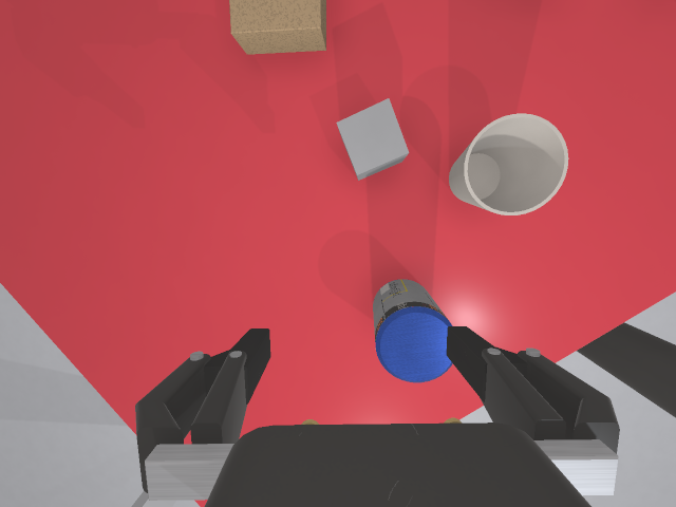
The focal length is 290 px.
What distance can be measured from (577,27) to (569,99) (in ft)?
0.23

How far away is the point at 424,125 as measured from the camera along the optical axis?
1.080 ft

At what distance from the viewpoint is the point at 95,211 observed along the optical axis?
1.264 feet

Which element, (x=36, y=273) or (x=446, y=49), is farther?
(x=36, y=273)

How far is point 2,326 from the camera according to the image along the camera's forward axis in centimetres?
152.5

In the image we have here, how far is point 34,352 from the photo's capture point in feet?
5.02

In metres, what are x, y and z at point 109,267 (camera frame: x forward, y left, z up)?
(0.396, 0.318, -0.020)

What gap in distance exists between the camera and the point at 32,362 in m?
1.54

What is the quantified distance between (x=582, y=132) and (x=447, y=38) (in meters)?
0.18

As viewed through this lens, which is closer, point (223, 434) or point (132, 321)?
point (223, 434)

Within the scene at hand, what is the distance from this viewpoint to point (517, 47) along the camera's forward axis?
308 millimetres

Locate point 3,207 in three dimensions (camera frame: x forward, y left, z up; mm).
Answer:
(398, 466, 64)

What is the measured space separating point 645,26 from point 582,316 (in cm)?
31.5

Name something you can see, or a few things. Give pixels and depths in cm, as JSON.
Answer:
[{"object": "cube", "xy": [373, 139], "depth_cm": 28.4}, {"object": "cup", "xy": [511, 166], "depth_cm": 30.4}, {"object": "can", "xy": [410, 332], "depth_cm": 25.5}]

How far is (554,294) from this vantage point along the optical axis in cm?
34.4

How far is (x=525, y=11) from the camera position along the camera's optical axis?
30.2 centimetres

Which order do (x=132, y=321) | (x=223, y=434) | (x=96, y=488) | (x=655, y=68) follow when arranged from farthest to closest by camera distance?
(x=96, y=488) → (x=132, y=321) → (x=655, y=68) → (x=223, y=434)

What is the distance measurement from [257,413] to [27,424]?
215.6 cm
